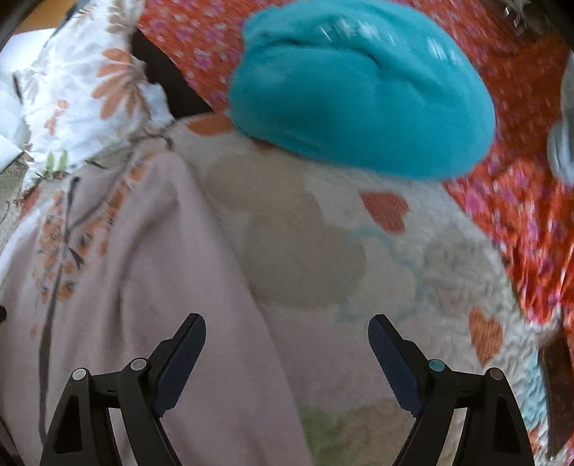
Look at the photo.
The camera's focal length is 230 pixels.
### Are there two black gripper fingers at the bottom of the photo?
Yes

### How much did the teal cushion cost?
Can't tell from the photo.

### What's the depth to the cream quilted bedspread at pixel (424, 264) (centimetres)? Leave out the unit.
21.0

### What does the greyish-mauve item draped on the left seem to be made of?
Fabric

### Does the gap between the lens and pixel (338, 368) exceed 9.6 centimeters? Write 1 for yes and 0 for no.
1

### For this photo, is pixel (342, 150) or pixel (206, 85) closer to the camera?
pixel (342, 150)

